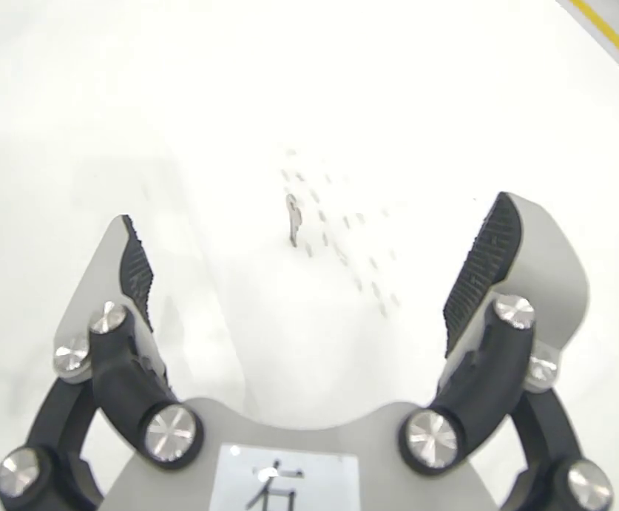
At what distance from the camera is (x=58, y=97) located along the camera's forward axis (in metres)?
0.225

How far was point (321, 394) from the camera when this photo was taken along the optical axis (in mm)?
195

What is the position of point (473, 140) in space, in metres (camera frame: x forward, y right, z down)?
(0.253, 0.121, -0.084)

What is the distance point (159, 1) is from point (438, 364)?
341mm

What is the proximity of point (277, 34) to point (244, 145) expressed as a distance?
112mm

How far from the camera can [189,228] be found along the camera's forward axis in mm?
210

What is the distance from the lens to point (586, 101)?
0.283 metres

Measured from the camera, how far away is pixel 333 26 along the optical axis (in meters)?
0.271

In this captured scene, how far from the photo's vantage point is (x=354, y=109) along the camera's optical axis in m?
0.248

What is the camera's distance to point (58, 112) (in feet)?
0.728

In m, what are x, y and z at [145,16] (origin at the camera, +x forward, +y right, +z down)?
(0.253, -0.135, -0.197)

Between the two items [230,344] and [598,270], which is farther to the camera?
[598,270]

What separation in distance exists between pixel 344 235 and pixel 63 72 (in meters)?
0.241

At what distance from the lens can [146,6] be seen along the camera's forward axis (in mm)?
256

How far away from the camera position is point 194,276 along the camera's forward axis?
0.667ft

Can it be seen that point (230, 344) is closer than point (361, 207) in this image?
Yes

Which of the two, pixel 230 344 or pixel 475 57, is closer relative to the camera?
pixel 230 344

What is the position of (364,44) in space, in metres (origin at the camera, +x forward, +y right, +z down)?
(0.269, 0.048, -0.173)

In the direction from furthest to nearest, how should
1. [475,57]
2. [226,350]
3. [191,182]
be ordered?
[475,57], [191,182], [226,350]

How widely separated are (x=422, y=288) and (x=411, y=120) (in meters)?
0.122

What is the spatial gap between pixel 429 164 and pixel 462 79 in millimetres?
93

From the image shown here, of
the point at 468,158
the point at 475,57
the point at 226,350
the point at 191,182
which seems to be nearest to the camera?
the point at 226,350

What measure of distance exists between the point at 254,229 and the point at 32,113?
18.2cm
